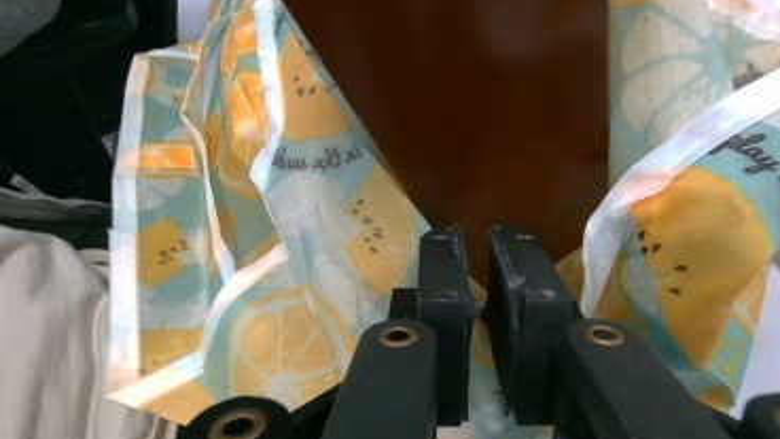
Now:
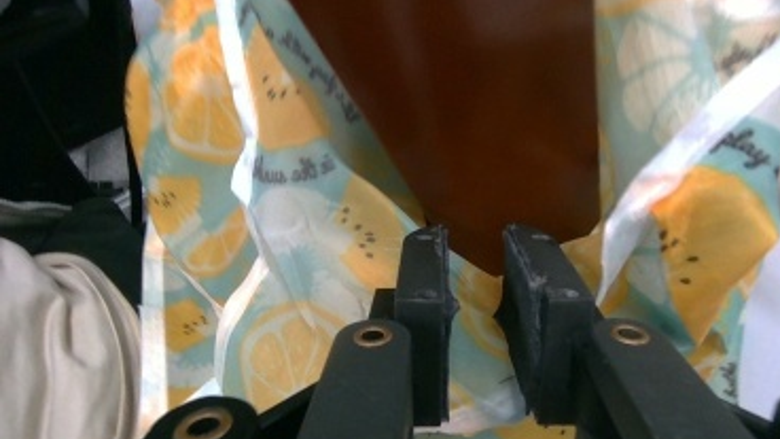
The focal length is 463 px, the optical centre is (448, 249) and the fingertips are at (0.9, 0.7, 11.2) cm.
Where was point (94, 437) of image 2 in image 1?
[134, 428]
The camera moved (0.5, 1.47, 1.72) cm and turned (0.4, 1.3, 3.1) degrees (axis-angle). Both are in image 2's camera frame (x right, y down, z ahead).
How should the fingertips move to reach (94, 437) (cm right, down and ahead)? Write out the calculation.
In image 1: (134, 428)
Lens distortion: small
Corrected for the turn = (134, 428) rotated by (-0.4, -1.3, -3.1) degrees = (128, 452)
Shift in x = 128 − 94 = 34 px
Pixels from centre = 128 − 448 = -320 px
Depth = (focal length × move right − pixels from centre × move ahead) / shift = (463 × 0.5 − (-320) × 1.72) / 34 = (231.5 − (-550.4)) / 34 = 781.9 / 34 = 23.0 cm
Right of the camera ≈ -17.8 cm
Down from the camera ≈ 9.5 cm
Offset = (right, down, depth) − fingertips = (-17.8, 9.5, 23.0) − (0.9, 0.7, 11.2) = (-18.7, 8.8, 11.8) cm
Between the fingers? no
